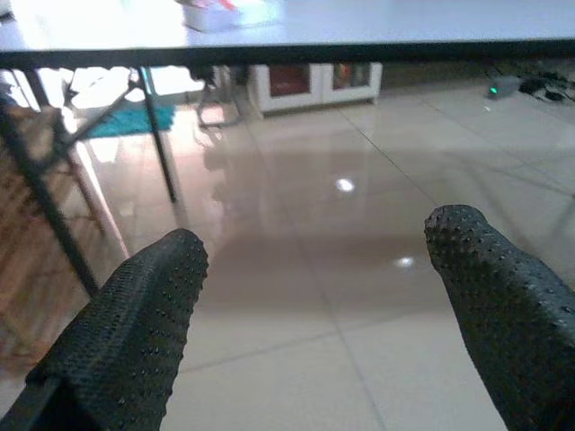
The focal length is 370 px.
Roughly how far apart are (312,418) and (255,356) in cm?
19.3

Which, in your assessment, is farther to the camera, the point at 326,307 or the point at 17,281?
the point at 326,307

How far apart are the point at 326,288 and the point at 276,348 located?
231 mm

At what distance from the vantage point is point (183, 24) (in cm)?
60.3

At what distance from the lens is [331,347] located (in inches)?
35.68

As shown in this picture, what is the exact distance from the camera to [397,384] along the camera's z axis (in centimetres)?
83.2

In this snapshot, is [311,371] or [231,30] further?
[311,371]

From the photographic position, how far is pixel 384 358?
0.880m

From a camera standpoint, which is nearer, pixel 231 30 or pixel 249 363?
pixel 231 30

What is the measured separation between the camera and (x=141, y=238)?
1249 mm

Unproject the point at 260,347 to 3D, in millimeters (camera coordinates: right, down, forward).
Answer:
(-72, 329, 910)

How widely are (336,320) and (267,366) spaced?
8.51 inches

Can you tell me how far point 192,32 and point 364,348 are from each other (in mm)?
771

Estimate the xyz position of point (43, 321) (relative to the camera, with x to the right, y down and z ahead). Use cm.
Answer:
(-64.2, 28.2, 95.7)

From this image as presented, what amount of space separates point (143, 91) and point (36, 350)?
2.523ft

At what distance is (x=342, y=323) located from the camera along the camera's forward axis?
958 mm

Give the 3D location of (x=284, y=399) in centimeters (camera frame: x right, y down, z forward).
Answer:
(-1.3, 41.0, 81.4)

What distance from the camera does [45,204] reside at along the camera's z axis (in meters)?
0.719

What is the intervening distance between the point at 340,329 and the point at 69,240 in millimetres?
666

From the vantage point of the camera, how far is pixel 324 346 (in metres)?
0.909

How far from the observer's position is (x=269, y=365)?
0.873 meters
